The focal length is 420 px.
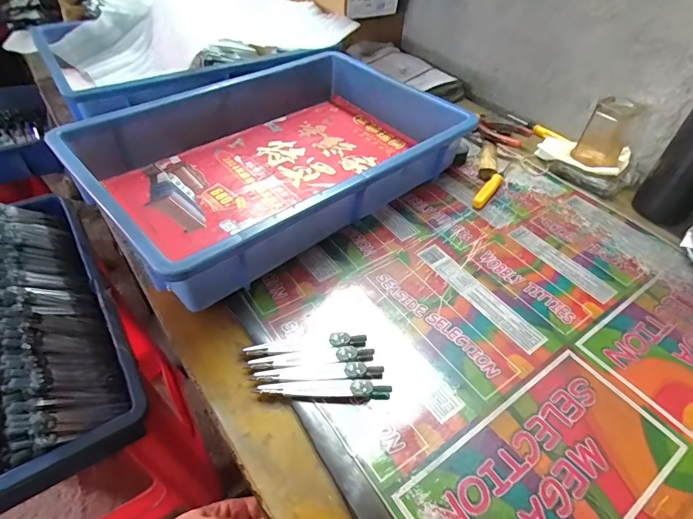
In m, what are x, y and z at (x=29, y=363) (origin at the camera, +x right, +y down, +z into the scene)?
(-0.329, 0.108, 0.432)

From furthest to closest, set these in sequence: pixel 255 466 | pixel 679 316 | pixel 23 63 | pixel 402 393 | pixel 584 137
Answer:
pixel 23 63, pixel 584 137, pixel 679 316, pixel 402 393, pixel 255 466

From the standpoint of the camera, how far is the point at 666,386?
1.210 feet

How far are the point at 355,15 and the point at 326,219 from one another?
0.474m

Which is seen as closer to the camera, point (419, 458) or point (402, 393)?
point (419, 458)

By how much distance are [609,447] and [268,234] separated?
1.073 feet

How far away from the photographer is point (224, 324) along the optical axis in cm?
38.2

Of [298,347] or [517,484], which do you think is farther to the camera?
[298,347]

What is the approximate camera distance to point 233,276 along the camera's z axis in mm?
382

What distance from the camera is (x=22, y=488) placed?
1.317ft

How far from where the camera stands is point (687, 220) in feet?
1.727

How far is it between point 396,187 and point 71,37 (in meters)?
0.574

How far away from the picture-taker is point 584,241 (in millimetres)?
495

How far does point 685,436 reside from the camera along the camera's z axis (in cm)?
33.7

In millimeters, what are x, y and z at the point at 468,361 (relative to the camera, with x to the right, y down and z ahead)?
(110, 93, 376)

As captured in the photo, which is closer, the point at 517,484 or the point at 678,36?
the point at 517,484

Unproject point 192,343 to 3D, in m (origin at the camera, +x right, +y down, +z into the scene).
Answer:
(-0.136, 0.075, 0.369)

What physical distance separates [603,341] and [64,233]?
0.724 metres

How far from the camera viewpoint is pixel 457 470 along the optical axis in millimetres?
310

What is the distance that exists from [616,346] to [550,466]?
0.498 feet

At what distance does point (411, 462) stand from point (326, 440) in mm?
66

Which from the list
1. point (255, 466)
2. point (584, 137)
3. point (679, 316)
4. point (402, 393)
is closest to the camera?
point (255, 466)

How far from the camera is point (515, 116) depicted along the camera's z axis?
686mm
